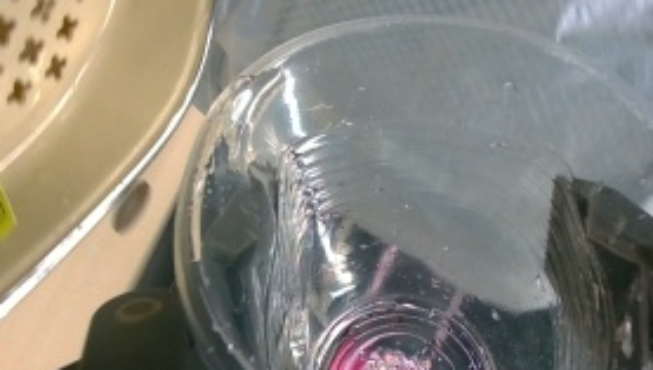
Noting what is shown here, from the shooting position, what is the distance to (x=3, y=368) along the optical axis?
1.331 ft

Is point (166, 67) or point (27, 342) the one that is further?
point (27, 342)

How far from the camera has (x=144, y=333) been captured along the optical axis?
2.71 inches

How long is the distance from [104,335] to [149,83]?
0.108 m

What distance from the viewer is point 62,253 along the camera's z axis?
140 mm

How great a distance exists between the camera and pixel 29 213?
13.8cm

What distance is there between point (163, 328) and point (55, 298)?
0.417 metres

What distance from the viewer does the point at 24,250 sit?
13.3 cm

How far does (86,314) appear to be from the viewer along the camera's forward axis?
0.499 m

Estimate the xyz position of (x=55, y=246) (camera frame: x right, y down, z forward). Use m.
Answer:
(-0.069, 0.016, 0.138)

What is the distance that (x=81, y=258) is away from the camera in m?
0.439

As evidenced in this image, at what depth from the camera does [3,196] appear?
13.2cm

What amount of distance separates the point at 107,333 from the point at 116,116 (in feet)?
0.335

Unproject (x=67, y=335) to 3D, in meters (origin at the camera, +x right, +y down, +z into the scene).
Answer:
(-0.231, 0.135, 0.483)

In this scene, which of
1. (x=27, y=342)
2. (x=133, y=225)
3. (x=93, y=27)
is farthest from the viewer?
(x=133, y=225)

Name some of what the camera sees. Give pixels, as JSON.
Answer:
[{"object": "clear cup", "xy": [453, 250]}]

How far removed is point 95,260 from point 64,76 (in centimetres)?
35.0

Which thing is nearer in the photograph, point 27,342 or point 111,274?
point 27,342
